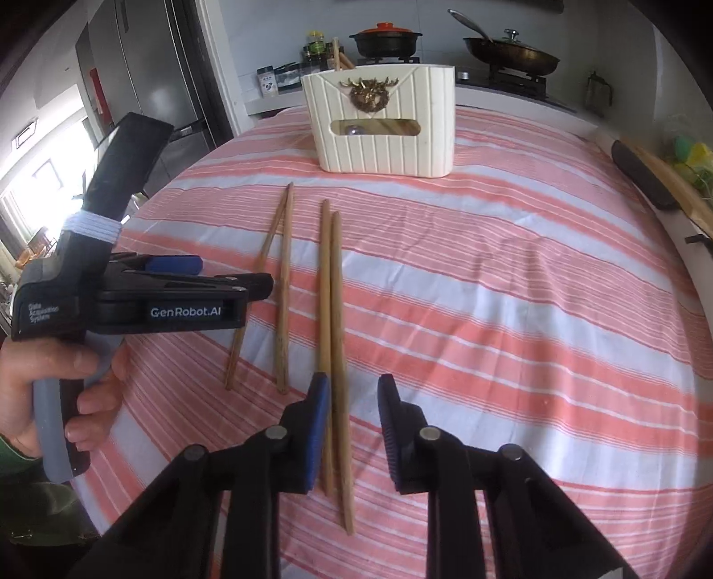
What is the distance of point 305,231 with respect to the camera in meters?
0.227

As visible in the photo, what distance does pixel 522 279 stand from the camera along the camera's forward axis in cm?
16.8

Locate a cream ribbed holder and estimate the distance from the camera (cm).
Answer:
[383,129], 23.6 cm

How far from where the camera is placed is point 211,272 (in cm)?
21.8

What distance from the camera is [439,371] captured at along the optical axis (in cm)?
14.0

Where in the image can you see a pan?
(512, 53)

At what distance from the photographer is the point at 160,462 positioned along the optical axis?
0.118 meters

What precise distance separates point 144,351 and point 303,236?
0.168 metres

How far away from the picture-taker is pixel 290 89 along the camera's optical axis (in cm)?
69.0

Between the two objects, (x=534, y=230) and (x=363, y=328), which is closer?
(x=363, y=328)

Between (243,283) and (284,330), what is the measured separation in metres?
0.039

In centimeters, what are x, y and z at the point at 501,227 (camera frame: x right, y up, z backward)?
(12.7, 6.8, -20.1)

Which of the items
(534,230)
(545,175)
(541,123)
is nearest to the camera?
(534,230)

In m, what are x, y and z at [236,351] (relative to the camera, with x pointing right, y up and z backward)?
(-0.073, -0.028, -0.162)

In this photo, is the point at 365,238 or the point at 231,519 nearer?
the point at 231,519

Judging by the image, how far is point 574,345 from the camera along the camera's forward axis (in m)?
0.130

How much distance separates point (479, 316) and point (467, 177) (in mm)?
184

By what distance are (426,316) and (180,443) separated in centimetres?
17.1

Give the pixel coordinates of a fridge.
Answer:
(147, 62)

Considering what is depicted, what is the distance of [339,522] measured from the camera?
3.87 inches

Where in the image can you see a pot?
[385, 38]
